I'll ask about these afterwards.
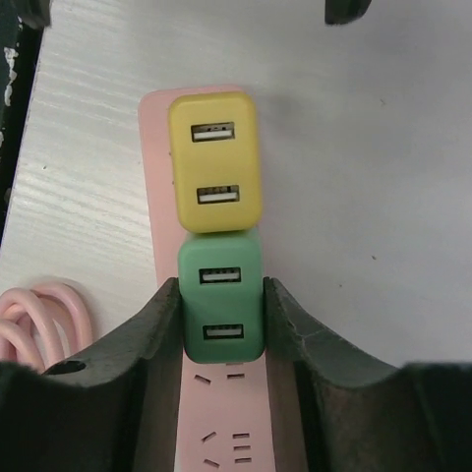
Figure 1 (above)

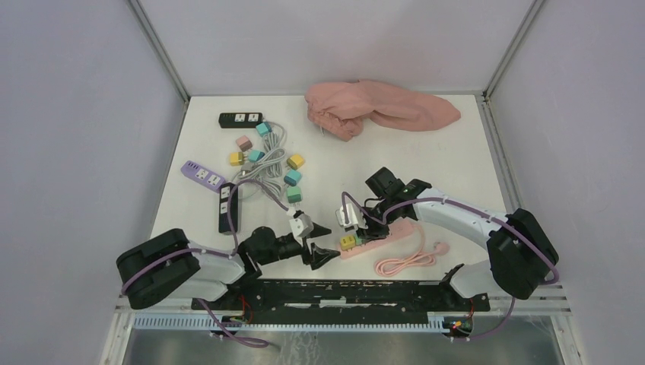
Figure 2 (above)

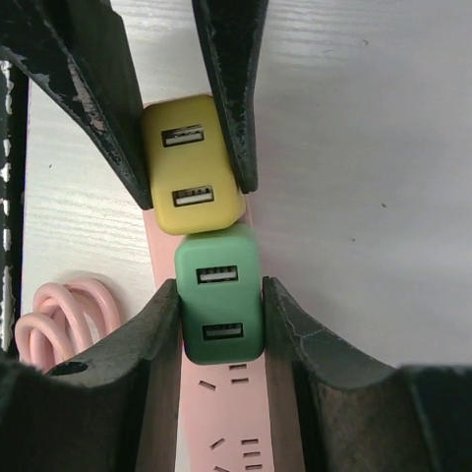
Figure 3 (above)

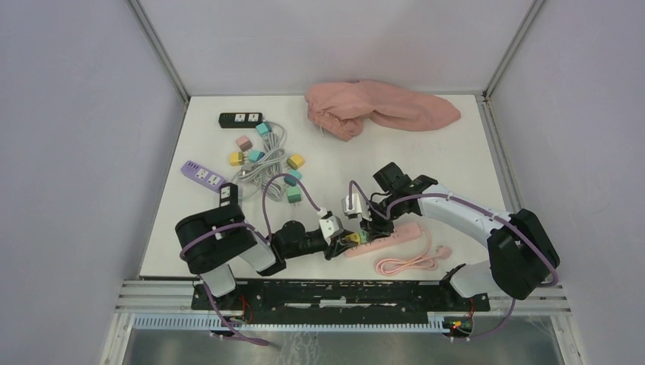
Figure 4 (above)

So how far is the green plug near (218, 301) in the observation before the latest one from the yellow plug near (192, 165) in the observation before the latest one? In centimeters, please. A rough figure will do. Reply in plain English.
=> approx 4 cm
